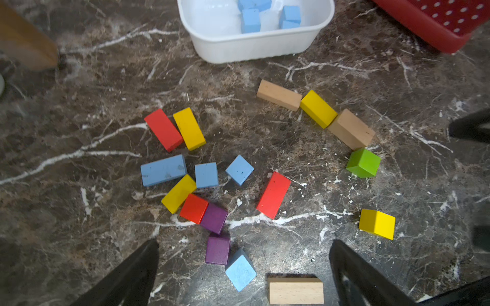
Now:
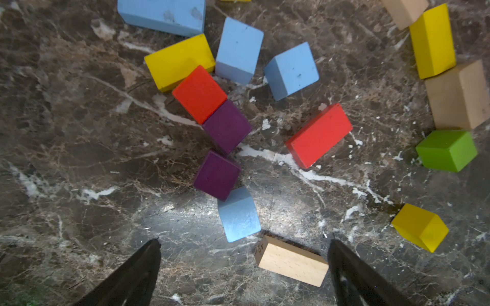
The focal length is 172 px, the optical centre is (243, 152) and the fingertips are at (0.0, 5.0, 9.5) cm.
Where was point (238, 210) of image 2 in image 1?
[237, 267]
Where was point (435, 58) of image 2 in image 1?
[322, 117]
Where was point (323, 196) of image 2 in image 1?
[297, 231]
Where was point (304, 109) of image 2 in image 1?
[259, 182]
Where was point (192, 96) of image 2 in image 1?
[190, 211]
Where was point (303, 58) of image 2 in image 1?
[241, 163]
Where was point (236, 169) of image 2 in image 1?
[227, 241]
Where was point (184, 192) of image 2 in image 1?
[204, 268]
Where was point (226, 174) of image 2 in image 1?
[223, 247]
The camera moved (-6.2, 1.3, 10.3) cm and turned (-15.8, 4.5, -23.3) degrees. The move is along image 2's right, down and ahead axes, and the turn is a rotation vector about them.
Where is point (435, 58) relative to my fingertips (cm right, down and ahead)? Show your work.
Match in image 1: (322, 117)
Lens distortion: small
Corrected for the turn = (322, 117) rotated by (15.8, -4.5, 23.3) degrees = (329, 101)
Disparity in x = 329 - 435 = -106 px
Pixels from centre = 329 - 243 = 86 px
Depth = (focal length * move right - pixels from centre * move ahead) / disparity = (172 * (-6.2) - 86 * 10.3) / (-106) = (-1066.4 - 885.8) / (-106) = -1952.2 / (-106) = 18.4 cm
Right of the camera ≈ 20.7 cm
Down from the camera ≈ -9.4 cm
Offset = (right, down, depth) - fingertips = (20.7, -9.4, 18.4) - (0.0, 5.0, 9.5) = (20.7, -14.4, 8.9) cm
Would closing now pinch that exact spot? no
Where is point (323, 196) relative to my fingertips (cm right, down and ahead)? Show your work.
Match in image 1: (297, 231)
Lens distortion: small
Corrected for the turn = (297, 231) rotated by (15.8, -4.5, 23.3) degrees = (256, 190)
Disparity in x = 256 - 323 = -67 px
Pixels from centre = 256 - 243 = 13 px
Depth = (focal length * move right - pixels from centre * move ahead) / disparity = (172 * (-6.2) - 13 * 10.3) / (-67) = (-1066.4 - 133.9) / (-67) = -1200.3 / (-67) = 17.9 cm
Right of the camera ≈ 8.4 cm
Down from the camera ≈ 4.3 cm
Offset = (right, down, depth) - fingertips = (8.4, 4.3, 17.9) - (0.0, 5.0, 9.5) = (8.4, -0.7, 8.4) cm
Would closing now pinch that exact spot? no
